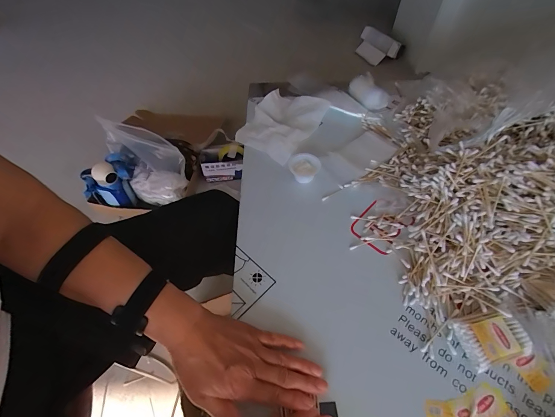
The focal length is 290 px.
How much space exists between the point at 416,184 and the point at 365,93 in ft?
0.83

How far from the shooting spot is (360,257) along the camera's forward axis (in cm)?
42.5

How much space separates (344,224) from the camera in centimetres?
45.8

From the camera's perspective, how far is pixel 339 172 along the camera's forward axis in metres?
0.51

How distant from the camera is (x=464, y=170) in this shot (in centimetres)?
42.4

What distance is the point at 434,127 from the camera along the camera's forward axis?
0.51 metres

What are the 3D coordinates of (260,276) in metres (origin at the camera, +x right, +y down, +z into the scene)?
(-0.024, 0.095, 0.411)

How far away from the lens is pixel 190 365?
0.998 feet

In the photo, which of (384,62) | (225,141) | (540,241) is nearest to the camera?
(540,241)

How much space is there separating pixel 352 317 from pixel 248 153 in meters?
0.34

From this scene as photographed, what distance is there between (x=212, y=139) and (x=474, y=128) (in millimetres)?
871

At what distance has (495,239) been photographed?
0.40m

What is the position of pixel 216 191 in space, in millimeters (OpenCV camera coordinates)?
(-103, -28, 498)

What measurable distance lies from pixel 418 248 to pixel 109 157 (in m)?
0.87

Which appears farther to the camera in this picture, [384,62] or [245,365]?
[384,62]

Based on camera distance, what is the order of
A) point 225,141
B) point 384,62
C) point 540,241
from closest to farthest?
point 540,241 → point 225,141 → point 384,62

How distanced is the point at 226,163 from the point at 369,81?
58.9 cm

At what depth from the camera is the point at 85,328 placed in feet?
1.08

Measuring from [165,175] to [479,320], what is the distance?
883mm

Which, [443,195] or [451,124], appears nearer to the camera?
[443,195]

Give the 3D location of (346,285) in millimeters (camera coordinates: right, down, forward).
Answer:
(96, 107, 408)

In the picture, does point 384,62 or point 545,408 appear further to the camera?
point 384,62

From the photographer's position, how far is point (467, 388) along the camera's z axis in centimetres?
32.7
